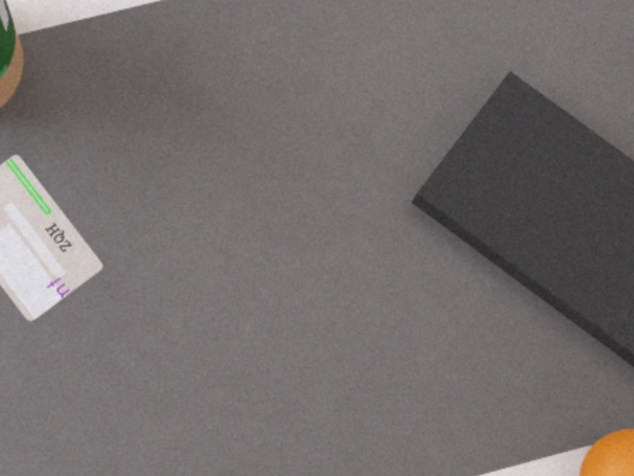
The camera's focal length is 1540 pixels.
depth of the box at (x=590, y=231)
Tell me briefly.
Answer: 89.0 cm.
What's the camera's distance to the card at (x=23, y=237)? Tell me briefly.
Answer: Roughly 88.8 cm from the viewpoint.
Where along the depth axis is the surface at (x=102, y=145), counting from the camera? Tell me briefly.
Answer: Maybe 90.4 cm.
